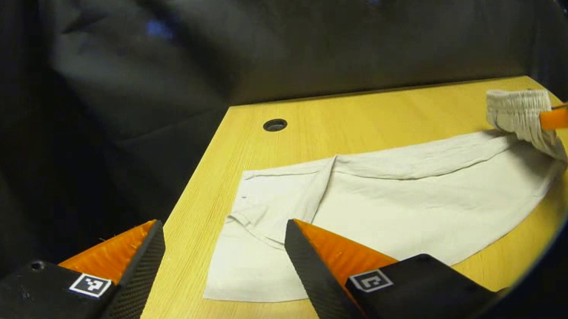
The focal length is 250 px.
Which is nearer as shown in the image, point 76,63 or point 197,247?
point 197,247

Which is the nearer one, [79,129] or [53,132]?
[53,132]

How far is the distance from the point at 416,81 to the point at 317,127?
1.153 feet

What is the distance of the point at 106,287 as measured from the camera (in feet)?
0.20

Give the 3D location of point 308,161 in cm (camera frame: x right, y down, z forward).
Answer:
(4.0, 0.4, 40.4)

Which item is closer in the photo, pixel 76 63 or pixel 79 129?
pixel 76 63

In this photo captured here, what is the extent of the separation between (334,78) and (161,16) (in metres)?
0.44

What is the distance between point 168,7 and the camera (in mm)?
377

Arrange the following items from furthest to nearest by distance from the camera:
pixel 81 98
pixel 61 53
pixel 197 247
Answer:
pixel 81 98, pixel 61 53, pixel 197 247

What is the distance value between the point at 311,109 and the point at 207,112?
0.26 meters

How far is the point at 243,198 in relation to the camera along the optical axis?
34.6 centimetres

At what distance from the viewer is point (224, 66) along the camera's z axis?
1.691 ft

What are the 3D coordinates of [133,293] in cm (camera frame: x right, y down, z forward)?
(-5.7, 7.0, 7.6)

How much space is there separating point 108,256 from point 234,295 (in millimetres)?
177

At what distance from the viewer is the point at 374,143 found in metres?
0.42

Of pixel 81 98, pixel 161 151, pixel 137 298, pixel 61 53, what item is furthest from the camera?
pixel 161 151

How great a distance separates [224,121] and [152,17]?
32.4cm

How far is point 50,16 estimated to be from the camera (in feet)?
0.89

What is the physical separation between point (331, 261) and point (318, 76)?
0.53m

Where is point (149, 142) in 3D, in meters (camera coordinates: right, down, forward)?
(-0.360, -0.043, 0.588)

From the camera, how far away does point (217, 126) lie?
62.0 centimetres

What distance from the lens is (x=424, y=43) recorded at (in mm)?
490

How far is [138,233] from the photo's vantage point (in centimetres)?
11.4
